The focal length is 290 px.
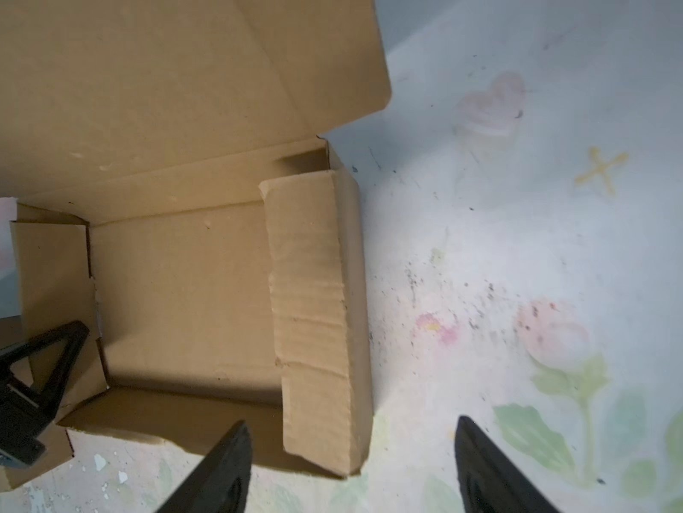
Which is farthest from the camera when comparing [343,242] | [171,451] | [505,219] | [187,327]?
[171,451]

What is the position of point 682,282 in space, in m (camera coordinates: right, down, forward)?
(0.182, 0.013, 0.148)

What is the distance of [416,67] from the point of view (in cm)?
18.5

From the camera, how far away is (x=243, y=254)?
232 mm

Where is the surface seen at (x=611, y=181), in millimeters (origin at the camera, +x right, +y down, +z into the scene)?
(148, -38, 156)

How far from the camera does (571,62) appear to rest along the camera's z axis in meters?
0.16

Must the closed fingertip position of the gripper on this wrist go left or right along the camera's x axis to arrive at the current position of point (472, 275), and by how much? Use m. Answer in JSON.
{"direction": "right", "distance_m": 0.082}

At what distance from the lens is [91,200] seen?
9.12 inches

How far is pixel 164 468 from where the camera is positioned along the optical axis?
0.28 metres

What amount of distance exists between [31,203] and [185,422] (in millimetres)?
205

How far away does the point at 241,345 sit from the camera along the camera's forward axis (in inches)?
9.41

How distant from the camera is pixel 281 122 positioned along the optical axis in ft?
0.46

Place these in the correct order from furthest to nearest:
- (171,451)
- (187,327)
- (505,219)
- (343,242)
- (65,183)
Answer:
(171,451), (187,327), (65,183), (505,219), (343,242)

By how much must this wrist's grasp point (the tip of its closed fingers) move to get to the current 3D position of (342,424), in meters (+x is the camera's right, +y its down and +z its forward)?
(-0.001, 0.032, 0.062)

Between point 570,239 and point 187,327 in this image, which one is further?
point 187,327

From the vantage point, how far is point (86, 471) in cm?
32.8

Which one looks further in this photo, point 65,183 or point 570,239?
point 65,183

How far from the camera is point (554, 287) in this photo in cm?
16.7

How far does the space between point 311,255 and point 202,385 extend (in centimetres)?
18.5

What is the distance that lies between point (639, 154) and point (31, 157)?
330 mm

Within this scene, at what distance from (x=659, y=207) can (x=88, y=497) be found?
0.57 m

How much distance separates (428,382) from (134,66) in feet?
0.70

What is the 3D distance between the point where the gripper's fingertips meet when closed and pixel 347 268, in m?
0.07

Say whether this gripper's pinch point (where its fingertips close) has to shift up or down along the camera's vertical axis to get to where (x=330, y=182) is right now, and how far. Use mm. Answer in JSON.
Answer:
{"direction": "up", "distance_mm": 88}

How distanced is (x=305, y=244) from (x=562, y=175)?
0.490 ft

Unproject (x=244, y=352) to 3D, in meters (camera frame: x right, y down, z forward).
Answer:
(-0.080, 0.075, 0.238)

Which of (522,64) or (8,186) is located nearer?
(522,64)
